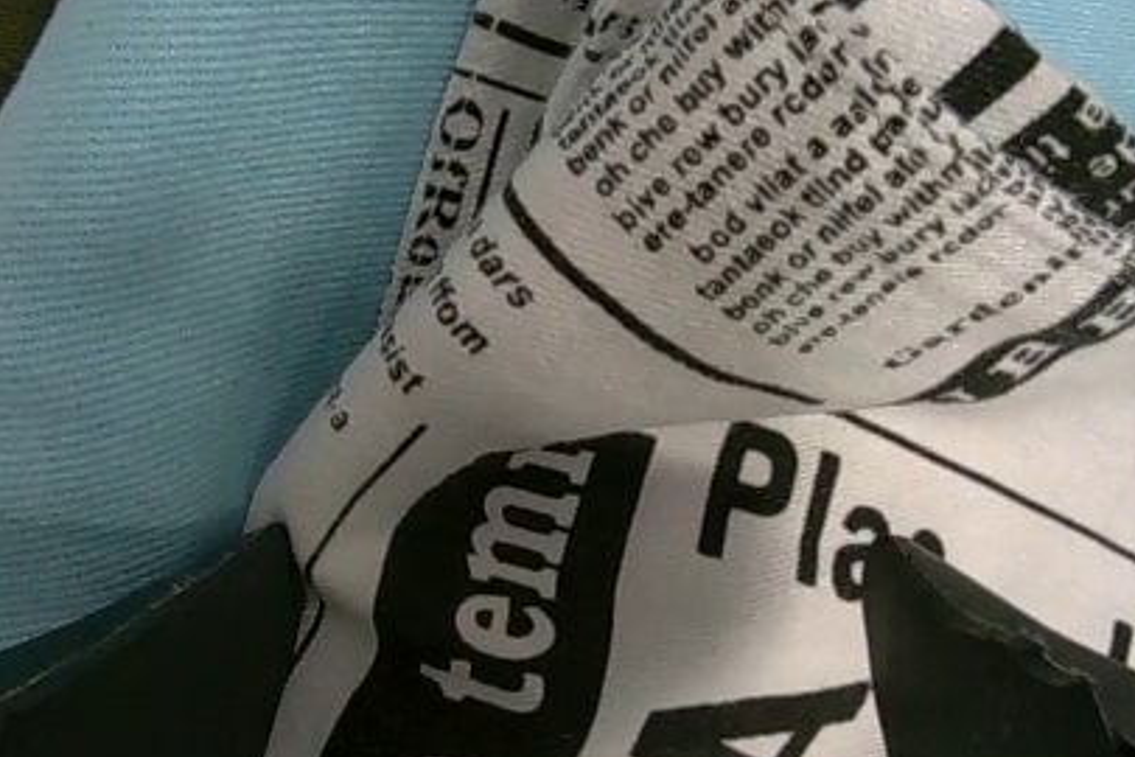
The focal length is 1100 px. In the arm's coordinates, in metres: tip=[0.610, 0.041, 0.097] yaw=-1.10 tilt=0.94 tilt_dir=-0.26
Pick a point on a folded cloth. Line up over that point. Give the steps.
Folded cloth: at (147, 222)
Where the gripper would land: (560, 549)
Gap right in the picture ≈ -0.048 m
Gap up in the picture ≈ 0.046 m
Picture right, in the arm's axes = (cos(yaw), sin(yaw)) = (cos(-1.10), sin(-1.10)) = (0.454, -0.891)
Picture up, in the arm's axes = (-sin(yaw), cos(yaw)) = (0.891, 0.454)
Move = gap right × picture right + gap up × picture up = -0.048 × (0.454, -0.891) + 0.046 × (0.891, 0.454) = (0.019, 0.064) m
Goal = tip + move = (0.610, 0.041) + (0.019, 0.064) = (0.629, 0.105) m
Length of the move = √(0.019² + 0.064²) = 0.067 m
Lined up before moving (within 0.02 m)? 0.067 ≥ 0.02, so no
